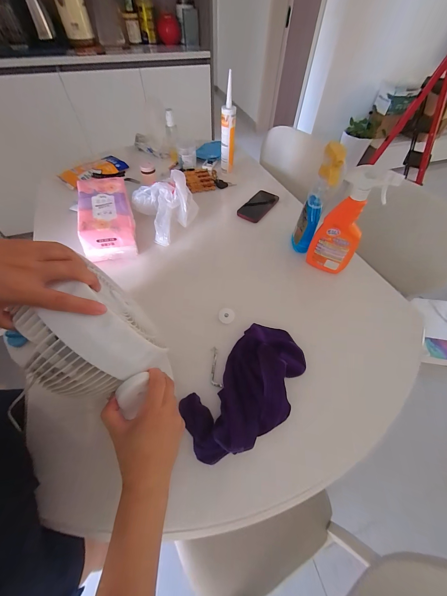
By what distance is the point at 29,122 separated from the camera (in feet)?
4.282

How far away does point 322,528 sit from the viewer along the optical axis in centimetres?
56.6

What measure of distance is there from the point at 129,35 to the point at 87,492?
207.1cm

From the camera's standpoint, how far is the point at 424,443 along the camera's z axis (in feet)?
3.766

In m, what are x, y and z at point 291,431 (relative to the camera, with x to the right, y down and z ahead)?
(0.130, 0.257, 0.439)

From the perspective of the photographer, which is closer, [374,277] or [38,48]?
[374,277]

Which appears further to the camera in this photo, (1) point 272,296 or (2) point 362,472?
(2) point 362,472

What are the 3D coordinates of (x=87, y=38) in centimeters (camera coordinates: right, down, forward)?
(-74.5, -142.4, 125.2)

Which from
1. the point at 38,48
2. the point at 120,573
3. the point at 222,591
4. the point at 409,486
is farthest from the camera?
the point at 38,48

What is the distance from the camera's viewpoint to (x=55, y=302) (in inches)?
9.23

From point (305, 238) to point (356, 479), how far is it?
1.313 m

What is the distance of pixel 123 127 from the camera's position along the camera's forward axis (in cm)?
140.9

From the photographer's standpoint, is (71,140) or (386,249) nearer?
(386,249)

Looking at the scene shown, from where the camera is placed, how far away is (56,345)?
253 millimetres

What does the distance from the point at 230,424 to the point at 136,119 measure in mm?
1752

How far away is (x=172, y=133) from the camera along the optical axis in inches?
35.79

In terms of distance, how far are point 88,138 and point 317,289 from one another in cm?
168.1

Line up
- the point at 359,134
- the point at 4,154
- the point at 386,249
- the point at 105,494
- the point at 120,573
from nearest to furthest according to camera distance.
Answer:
the point at 120,573, the point at 105,494, the point at 386,249, the point at 4,154, the point at 359,134

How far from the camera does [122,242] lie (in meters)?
0.598

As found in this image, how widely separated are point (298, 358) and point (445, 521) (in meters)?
1.183

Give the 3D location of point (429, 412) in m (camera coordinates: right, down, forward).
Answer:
(1.104, 0.614, 1.220)

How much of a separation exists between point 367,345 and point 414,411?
1158 mm

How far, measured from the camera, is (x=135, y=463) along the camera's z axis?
258mm
